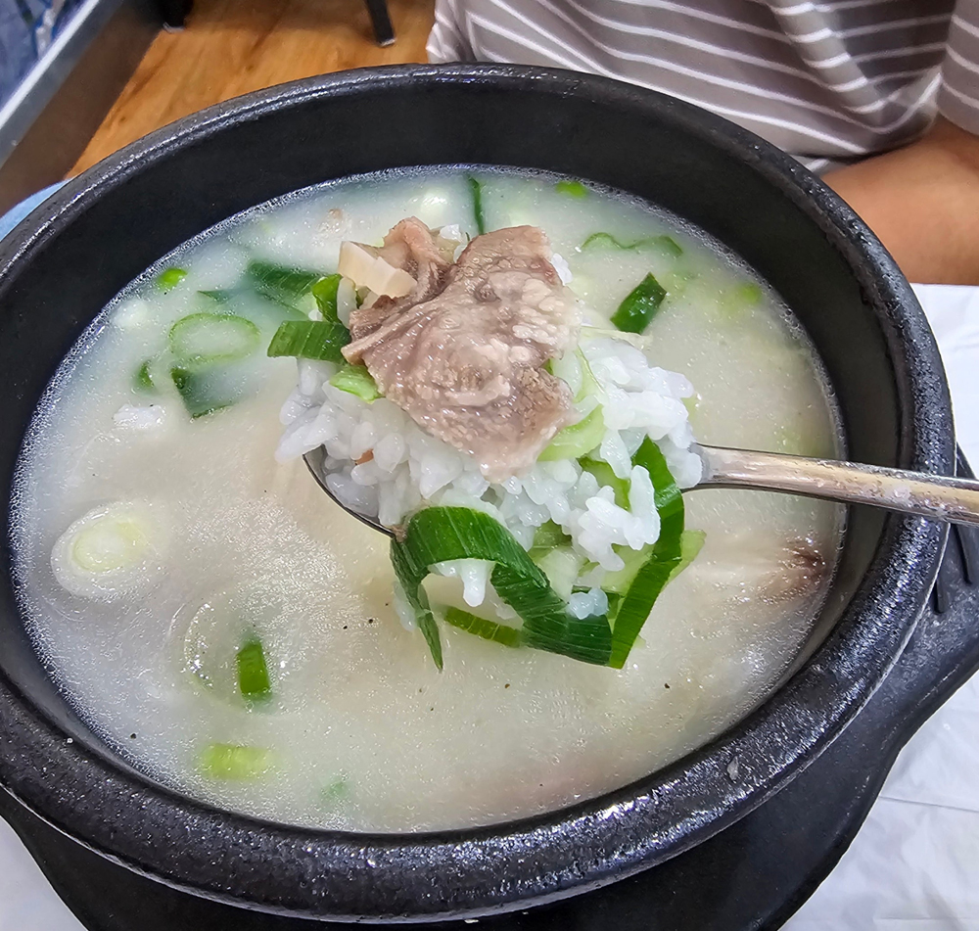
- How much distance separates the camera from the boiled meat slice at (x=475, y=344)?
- Approximately 198 mm.
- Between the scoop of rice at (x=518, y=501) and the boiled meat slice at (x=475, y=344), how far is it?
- 25 mm or so.
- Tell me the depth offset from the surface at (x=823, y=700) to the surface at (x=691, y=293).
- 79 mm farther.
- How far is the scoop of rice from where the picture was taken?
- Looks like 200 mm.
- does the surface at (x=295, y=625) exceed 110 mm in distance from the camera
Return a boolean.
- True
